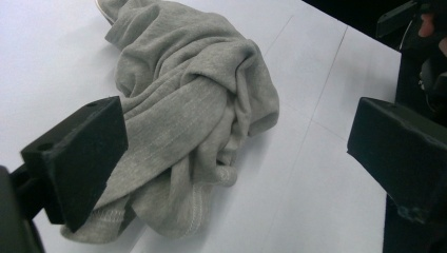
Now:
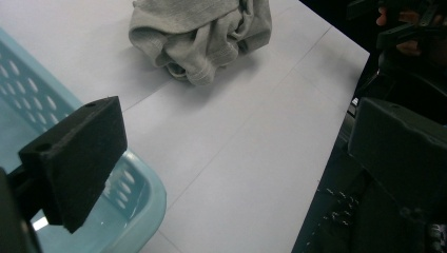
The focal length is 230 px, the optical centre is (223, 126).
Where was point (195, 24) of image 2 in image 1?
[166, 162]
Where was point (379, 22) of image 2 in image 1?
[422, 33]
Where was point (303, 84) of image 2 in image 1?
[327, 142]
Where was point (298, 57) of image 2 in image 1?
[315, 96]
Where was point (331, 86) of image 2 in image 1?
hidden
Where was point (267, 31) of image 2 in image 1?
[273, 113]
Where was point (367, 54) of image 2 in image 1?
[398, 55]
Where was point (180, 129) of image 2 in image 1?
out of view
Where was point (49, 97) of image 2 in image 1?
out of view
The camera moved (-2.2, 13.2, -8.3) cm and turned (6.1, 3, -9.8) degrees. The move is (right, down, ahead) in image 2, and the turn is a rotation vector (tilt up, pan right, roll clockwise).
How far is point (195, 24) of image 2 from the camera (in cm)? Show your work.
Same point in image 1: (166, 162)
Lens distortion: small
With the camera's turn undone = (166, 162) rotated by (-6.1, -3, 9.8) degrees = (144, 176)
Parallax in y = 176 − 24 = 152 px
Pixels from centre = 176 − 126 = 50 px
Depth = (focal length × move down − pixels from centre × move ahead) ÷ parallax = (230 × 13.2 − 50 × (-8.3)) ÷ 152 = (3036 − (-415)) ÷ 152 = 3451 ÷ 152 = 22.7 cm
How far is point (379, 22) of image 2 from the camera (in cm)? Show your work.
Same point in image 1: (422, 33)
Lens distortion: small
With the camera's turn undone = (422, 33) rotated by (-6.1, -3, 9.8) degrees = (407, 95)
Parallax in y = 95 − 22 = 73 px
Pixels from centre = 95 − 126 = -31 px
Depth = (focal length × move down − pixels from centre × move ahead) ÷ parallax = (230 × 13.2 − (-31) × (-8.3)) ÷ 73 = (3036 − 257.3) ÷ 73 = 2778.7 ÷ 73 = 38.1 cm
